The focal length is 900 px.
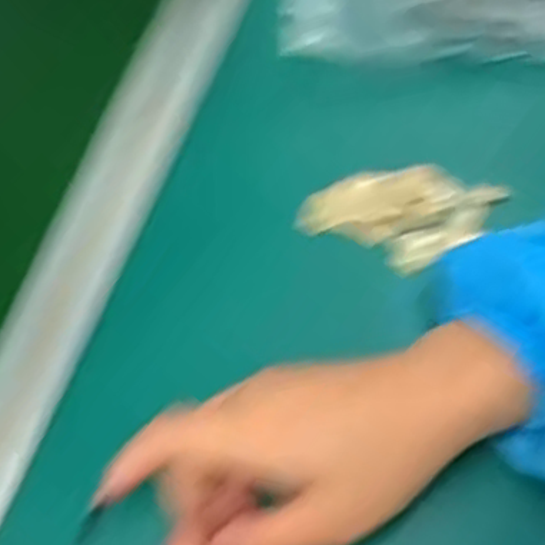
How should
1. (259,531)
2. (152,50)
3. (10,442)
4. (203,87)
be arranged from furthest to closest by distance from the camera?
(152,50), (203,87), (10,442), (259,531)

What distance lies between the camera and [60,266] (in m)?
0.469

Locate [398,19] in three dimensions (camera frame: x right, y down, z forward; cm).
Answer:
(7.4, -14.8, 51.9)

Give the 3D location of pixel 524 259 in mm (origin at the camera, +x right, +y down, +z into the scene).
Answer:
(114, -6, 407)

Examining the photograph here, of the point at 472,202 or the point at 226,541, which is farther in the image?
the point at 472,202

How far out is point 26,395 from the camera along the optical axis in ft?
1.470

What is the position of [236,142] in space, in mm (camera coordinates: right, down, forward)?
(-20, -72, 499)

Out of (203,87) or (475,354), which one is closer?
(475,354)

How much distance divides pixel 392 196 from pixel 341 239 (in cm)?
4.0

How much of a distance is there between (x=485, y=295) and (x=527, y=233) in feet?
0.122

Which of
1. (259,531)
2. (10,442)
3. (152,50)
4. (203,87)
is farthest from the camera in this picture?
(152,50)

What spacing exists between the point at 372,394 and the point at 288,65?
8.52 inches

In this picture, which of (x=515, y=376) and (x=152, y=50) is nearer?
(x=515, y=376)

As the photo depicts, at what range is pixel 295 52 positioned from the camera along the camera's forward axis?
1.671 feet

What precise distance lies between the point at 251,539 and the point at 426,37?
30.3 cm

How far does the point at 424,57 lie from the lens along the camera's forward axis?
1.729 ft

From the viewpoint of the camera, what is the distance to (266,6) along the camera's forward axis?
19.73 inches

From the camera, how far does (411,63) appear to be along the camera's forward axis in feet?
1.730

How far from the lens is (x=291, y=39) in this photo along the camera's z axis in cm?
50.8

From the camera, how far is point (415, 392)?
377 mm

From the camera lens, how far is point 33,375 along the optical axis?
1.473 feet

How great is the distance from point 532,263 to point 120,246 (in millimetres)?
201

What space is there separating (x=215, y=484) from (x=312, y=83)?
0.813 ft
